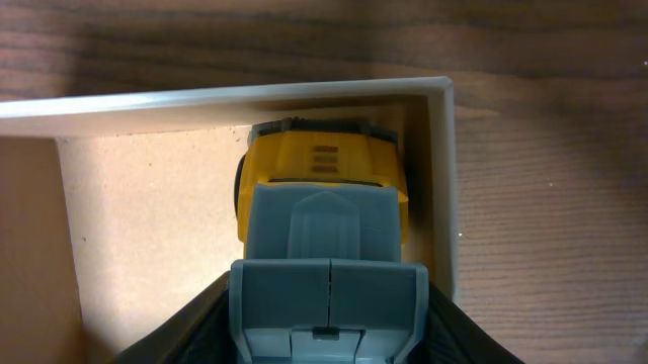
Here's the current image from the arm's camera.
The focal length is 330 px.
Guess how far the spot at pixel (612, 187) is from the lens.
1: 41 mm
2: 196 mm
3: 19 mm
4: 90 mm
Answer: 2
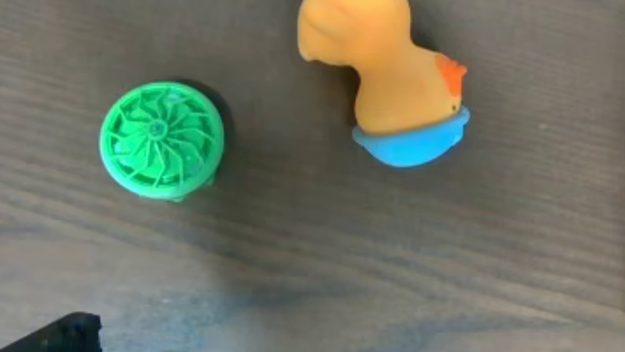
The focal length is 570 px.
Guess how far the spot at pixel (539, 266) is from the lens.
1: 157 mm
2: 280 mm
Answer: 2
